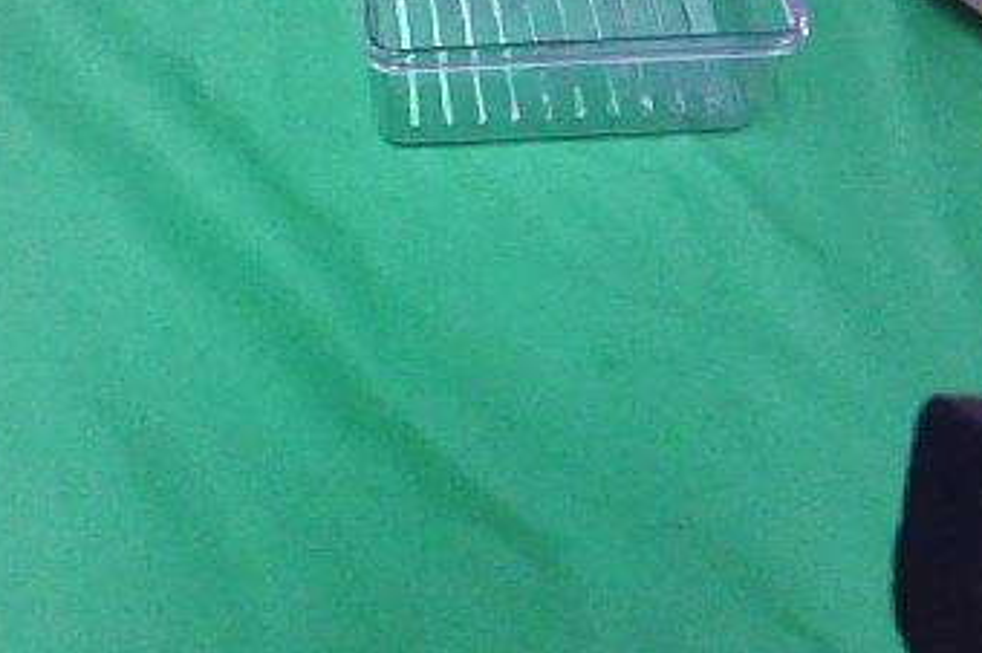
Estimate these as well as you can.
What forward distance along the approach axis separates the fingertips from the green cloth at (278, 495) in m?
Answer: About 0.22 meters.
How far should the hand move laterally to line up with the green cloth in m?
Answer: 0.01 meters to the left.
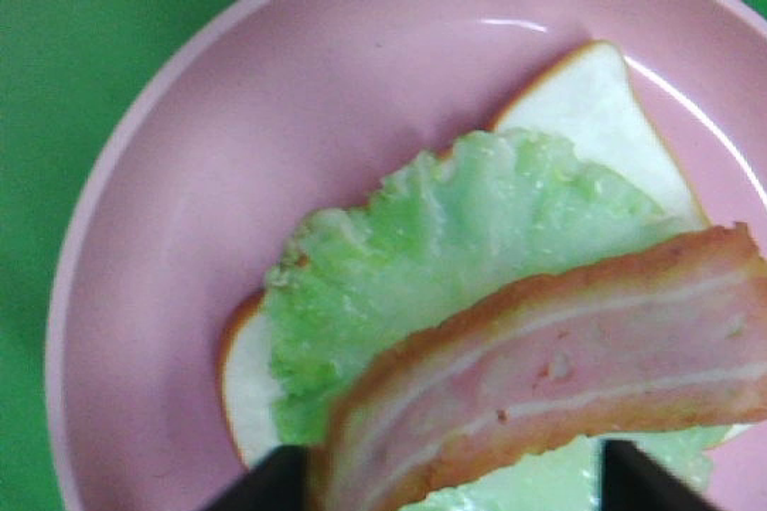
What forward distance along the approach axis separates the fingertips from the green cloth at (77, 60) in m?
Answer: About 0.08 meters.
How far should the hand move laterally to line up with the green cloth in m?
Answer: 0.09 meters to the left.
